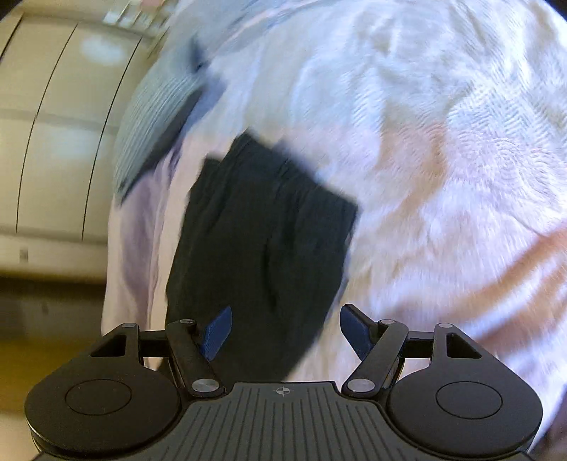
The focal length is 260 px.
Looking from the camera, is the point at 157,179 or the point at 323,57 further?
the point at 157,179

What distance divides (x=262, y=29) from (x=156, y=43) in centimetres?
139.4

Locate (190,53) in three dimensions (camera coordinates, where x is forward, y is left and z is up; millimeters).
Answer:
(495, 234, 489)

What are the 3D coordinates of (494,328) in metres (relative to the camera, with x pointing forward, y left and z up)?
(0.123, -0.136, -0.051)

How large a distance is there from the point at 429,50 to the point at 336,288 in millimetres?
232

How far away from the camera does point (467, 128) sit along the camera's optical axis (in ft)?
0.467

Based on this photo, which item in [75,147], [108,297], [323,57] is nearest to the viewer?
[323,57]

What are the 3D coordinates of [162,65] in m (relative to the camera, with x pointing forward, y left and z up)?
(0.445, 0.275, 0.417)

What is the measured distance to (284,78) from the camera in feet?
0.994

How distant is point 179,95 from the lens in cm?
42.7

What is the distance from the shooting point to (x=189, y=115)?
0.499 meters

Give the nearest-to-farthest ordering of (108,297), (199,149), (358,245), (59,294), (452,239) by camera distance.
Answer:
(452,239), (358,245), (199,149), (108,297), (59,294)

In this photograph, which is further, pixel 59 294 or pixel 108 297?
pixel 59 294

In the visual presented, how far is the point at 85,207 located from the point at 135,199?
1429mm

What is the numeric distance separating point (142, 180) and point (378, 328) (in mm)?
637

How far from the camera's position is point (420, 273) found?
0.554 feet

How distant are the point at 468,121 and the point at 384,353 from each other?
17.7 cm

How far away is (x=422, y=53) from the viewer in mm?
161

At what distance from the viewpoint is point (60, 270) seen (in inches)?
57.87

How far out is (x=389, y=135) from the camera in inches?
7.54

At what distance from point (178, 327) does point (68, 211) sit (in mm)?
2029

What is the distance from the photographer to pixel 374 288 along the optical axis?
19.4cm

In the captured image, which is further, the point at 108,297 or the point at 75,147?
the point at 75,147
